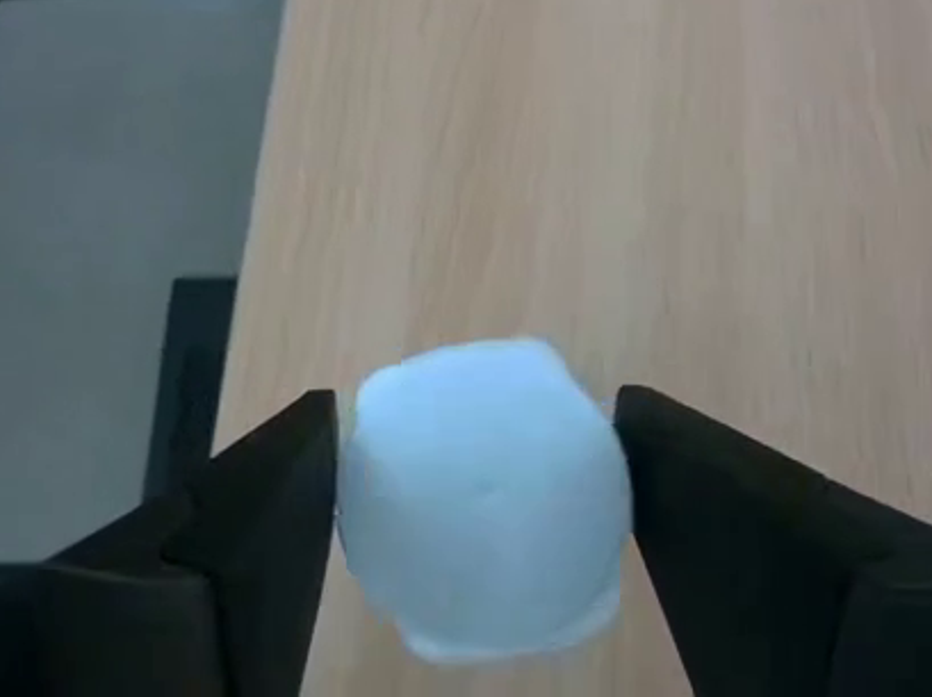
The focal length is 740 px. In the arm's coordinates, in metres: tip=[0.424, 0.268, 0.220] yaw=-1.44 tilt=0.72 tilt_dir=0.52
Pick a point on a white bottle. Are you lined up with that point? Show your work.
White bottle: at (484, 493)
Where the gripper would land if it went straight down: (548, 463)
Offset right in the image: about 0.005 m (measured parallel to the ground, though from here the point appears left of the landing spot)
Offset up in the image: about -0.011 m
Image right, in the arm's axes = (cos(yaw), sin(yaw)) = (cos(-1.44), sin(-1.44)) = (0.130, -0.991)
Image up, in the arm's axes = (-sin(yaw), cos(yaw)) = (0.991, 0.130)
Move = offset right * image right + offset up * image up = 0.005 * (0.130, -0.991) + (-0.011) * (0.991, 0.130) = (-0.010, -0.006) m
Target = tip + move = (0.424, 0.268) + (-0.010, -0.006) = (0.414, 0.262) m
Distance to move = sqrt((-0.010)^2 + (-0.006)^2) = 0.012 m
Lined up (within 0.02 m)? 0.012 < 0.02, so yes
